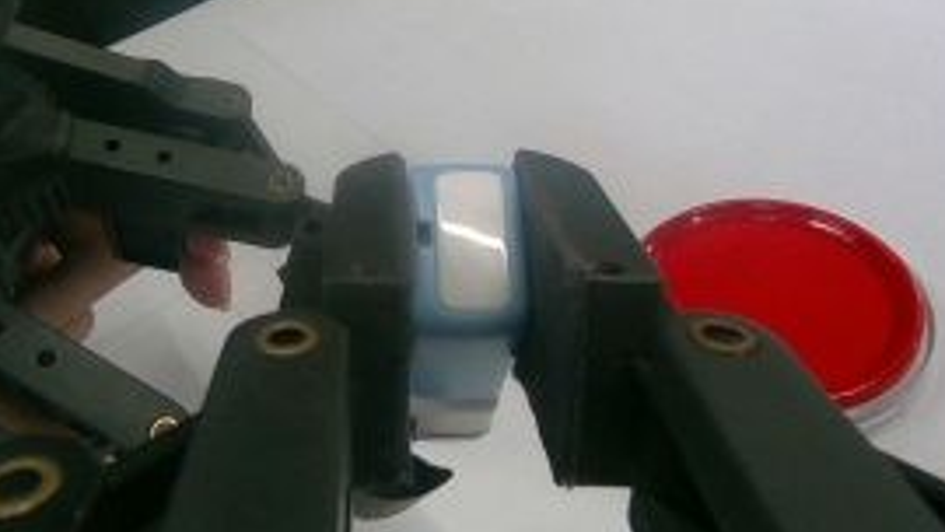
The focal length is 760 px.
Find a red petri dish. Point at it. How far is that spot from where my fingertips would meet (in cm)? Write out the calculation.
Where the fingertips would meet: at (450, 232), depth ≈ 11.2 cm
Red petri dish: at (771, 260), depth ≈ 22.0 cm
Forward = object depth - fingertip depth = 22.0 - 11.2 = 10.8 cm
Right of the fingertips ≈ 10.3 cm
Down from the fingertips ≈ 1.6 cm
Straight-line distance = sqrt(forward^2 + right^2 + down^2) = sqrt(10.8^2 + 10.3^2 + 1.6^2) = 15.0 cm
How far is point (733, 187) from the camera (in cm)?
26.4
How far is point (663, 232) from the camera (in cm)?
23.6
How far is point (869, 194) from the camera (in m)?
0.25
